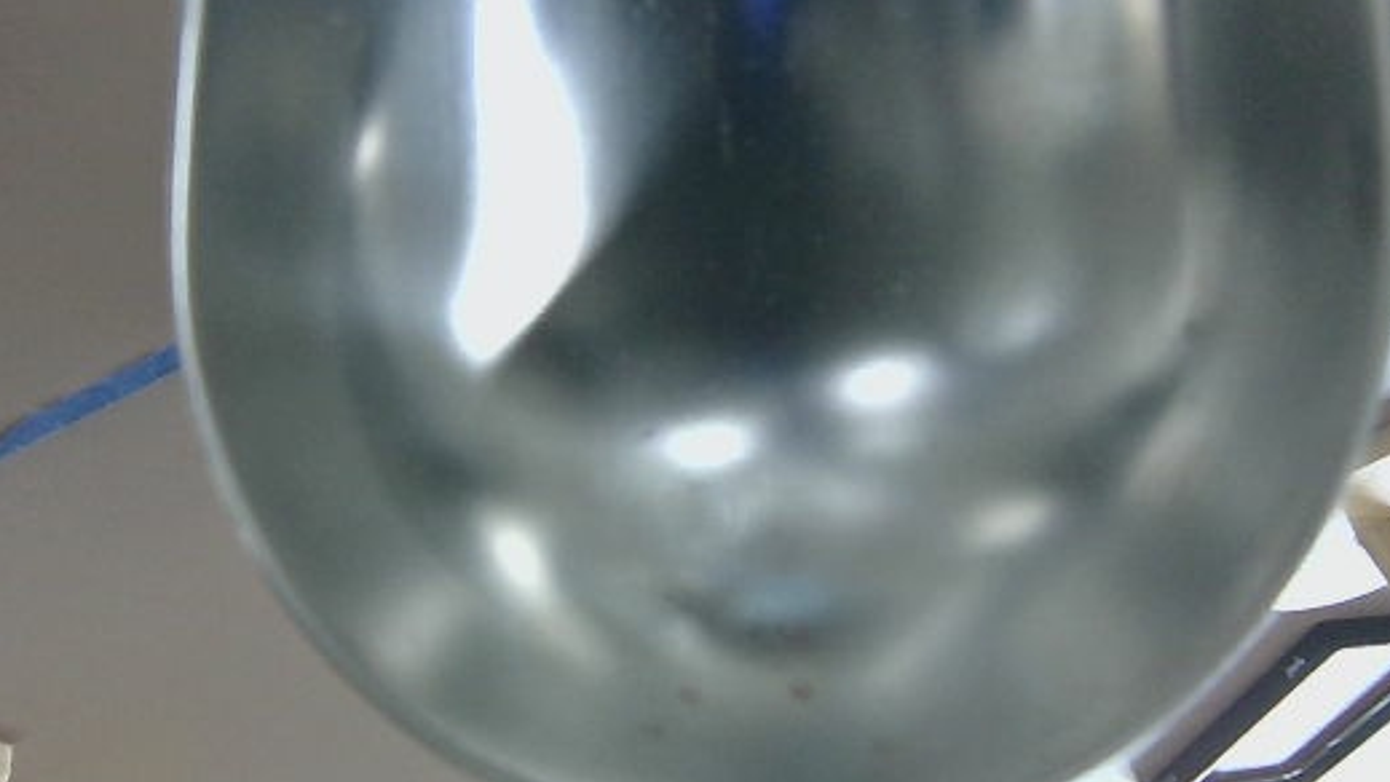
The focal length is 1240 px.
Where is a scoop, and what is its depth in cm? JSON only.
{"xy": [783, 223], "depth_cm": 11.9}
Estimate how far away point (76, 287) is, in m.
0.336
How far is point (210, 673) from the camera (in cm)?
48.7
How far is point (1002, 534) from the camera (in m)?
0.118
